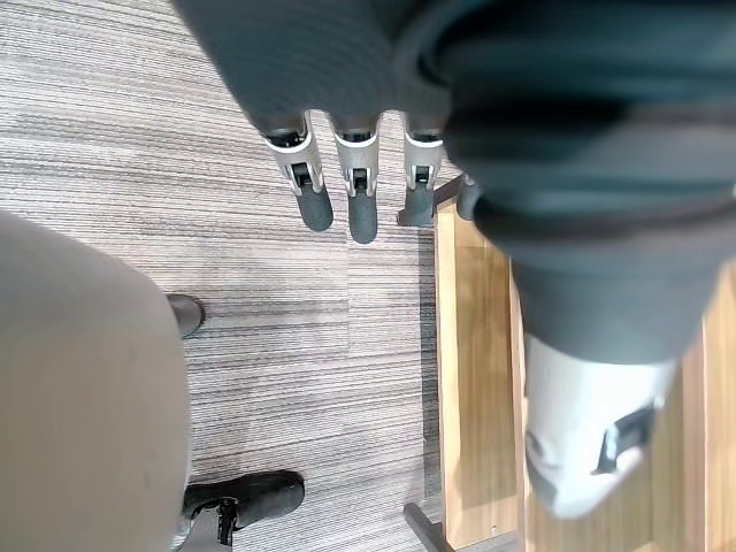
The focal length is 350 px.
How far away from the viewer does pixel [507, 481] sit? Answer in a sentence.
Pixel [507, 481] sits 55.0 centimetres from the camera.
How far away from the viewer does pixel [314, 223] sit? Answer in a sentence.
Pixel [314, 223] sits 17.3 centimetres from the camera.
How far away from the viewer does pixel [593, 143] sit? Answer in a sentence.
Pixel [593, 143] sits 4.9 centimetres from the camera.
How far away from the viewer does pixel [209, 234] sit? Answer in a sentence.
Pixel [209, 234] sits 50.7 centimetres from the camera.
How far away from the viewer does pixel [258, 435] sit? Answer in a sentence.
Pixel [258, 435] sits 52.7 centimetres from the camera.
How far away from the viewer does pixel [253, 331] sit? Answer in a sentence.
Pixel [253, 331] sits 52.6 centimetres from the camera.
